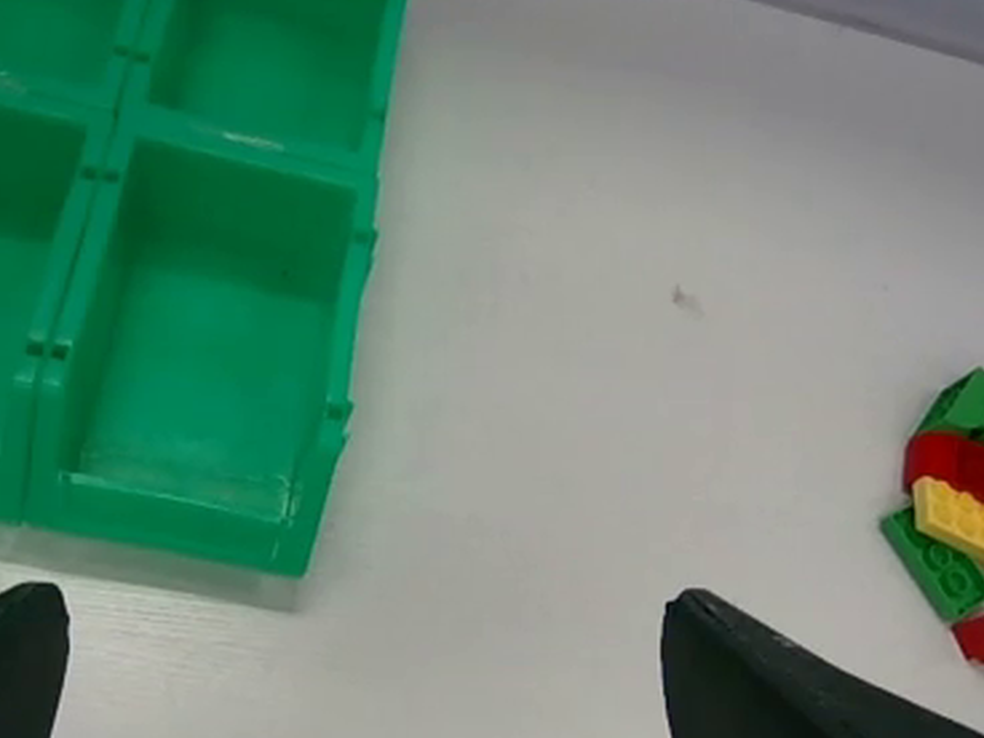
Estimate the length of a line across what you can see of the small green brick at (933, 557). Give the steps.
True size ≈ 6.3 cm
Edges: (899, 512), (972, 610)
Size in the image = √((972 - 899)² + (610 - 512)²) = 122 px
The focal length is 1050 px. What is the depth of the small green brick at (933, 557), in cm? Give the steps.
Distance = focal length · true size / size in the image = 1050 · 6.3 / 122 = 54.2 cm
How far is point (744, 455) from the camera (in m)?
0.56
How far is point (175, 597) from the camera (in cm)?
46.6
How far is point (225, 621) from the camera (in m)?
0.47
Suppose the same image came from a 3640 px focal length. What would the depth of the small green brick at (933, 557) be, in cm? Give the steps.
Distance = focal length · true size / size in the image = 3640 · 6.3 / 122 = 188.0 cm
